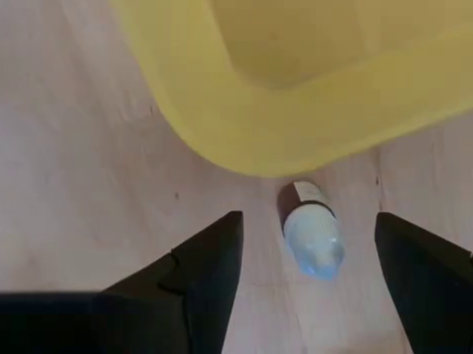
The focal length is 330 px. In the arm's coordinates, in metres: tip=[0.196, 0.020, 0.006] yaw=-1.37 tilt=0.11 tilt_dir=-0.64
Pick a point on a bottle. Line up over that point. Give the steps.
Bottle: pixel (312, 233)
Going straight down, the gripper lands at: (313, 226)
Offset right in the image ~ -0.002 m
Offset up in the image ~ 0.005 m (measured parallel to the ground, though from here the point appears below the landing spot)
Image right, in the arm's axes = (cos(yaw), sin(yaw)) = (cos(-1.37), sin(-1.37)) = (0.199, -0.980)
Image up, in the arm's axes = (-sin(yaw), cos(yaw)) = (0.980, 0.199)
Move = offset right * image right + offset up * image up = -0.002 * (0.199, -0.980) + 0.005 * (0.980, 0.199) = (0.005, 0.003) m
New position = tip + move = (0.196, 0.020) + (0.005, 0.003) = (0.201, 0.023) m
Distance to move = sqrt(0.005**2 + 0.003**2) = 0.006 m
Lined up before the move (within 0.02 m)? 0.006 < 0.02, so yes
